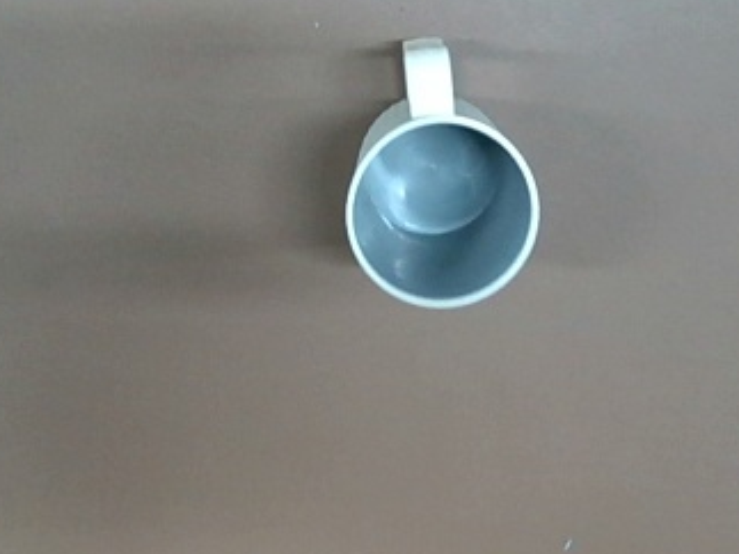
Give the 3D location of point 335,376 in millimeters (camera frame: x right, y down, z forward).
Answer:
(-20, 58, 508)

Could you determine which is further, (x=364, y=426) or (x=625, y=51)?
(x=364, y=426)

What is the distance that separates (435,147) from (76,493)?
30.4cm

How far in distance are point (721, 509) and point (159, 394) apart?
34.5cm

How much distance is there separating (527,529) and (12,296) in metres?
0.33

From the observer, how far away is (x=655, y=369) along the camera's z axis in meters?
0.50

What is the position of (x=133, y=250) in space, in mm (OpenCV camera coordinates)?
(-129, -14, 486)

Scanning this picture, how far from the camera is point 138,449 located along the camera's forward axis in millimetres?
528

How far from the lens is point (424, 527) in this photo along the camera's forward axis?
54.0 cm

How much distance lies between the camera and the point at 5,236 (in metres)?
0.49

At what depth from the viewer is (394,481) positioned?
52.9 centimetres

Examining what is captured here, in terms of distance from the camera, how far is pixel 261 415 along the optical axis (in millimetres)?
517

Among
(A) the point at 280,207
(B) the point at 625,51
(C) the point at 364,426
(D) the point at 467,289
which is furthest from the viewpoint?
(C) the point at 364,426

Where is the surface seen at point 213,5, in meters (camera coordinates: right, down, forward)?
(-0.076, -0.133, 0.442)

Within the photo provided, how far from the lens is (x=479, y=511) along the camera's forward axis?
1.754 ft

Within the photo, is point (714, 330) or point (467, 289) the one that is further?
point (714, 330)

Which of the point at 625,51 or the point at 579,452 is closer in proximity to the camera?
the point at 625,51

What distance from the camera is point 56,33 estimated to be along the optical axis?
44.9 centimetres

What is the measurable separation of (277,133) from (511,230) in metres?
0.14

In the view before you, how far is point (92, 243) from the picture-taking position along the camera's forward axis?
48.6 centimetres

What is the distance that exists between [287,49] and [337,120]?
0.141 ft

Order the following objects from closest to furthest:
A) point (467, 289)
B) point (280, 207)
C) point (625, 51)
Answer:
point (467, 289)
point (625, 51)
point (280, 207)

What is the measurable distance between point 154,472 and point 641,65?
35.9 cm
